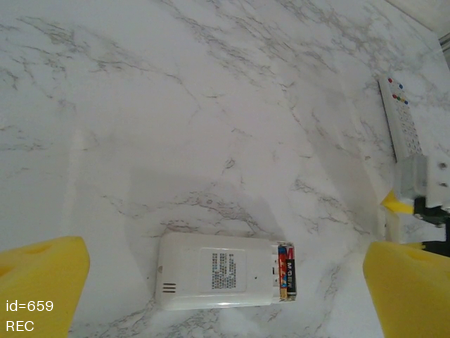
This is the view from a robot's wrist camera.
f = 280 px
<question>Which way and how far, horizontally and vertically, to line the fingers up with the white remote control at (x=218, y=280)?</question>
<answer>Left by 0.007 m and down by 0.101 m.</answer>
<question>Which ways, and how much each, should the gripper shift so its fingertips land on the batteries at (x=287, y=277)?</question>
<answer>Right by 0.054 m, down by 0.131 m and forward by 0.096 m.</answer>
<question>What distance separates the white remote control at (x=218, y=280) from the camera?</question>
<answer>Approx. 0.205 m.</answer>
